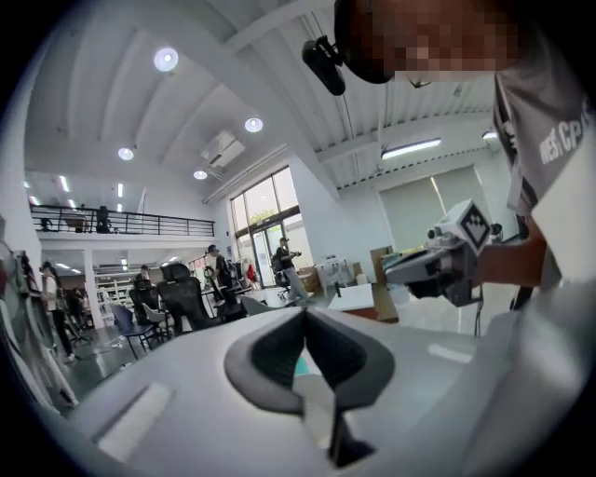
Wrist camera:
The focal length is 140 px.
1. What is the true 3D distance from the surface at (257,195) to the surface at (340,217)? Tell me briefly.
3.60 m or so.
2. Which is nearer to the camera, would you say: the surface at (422,201) or the surface at (259,288)? Answer in a sentence.
The surface at (422,201) is closest.
3. The surface at (256,137) to the surface at (360,149), how far? Tell me briefly.
Approximately 4.01 m.
